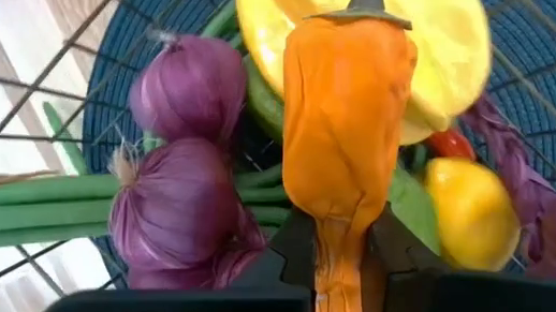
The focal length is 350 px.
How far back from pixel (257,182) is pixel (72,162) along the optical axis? Pixel (72,162) sits 3.7in further back.
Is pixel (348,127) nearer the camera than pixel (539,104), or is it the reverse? That would be pixel (348,127).
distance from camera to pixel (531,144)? Looks like 8.0in.
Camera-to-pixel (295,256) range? Roughly 2.7in.
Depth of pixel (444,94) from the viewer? Looks like 4.6in.
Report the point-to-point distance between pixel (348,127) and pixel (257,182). Best guess: 3.2in.
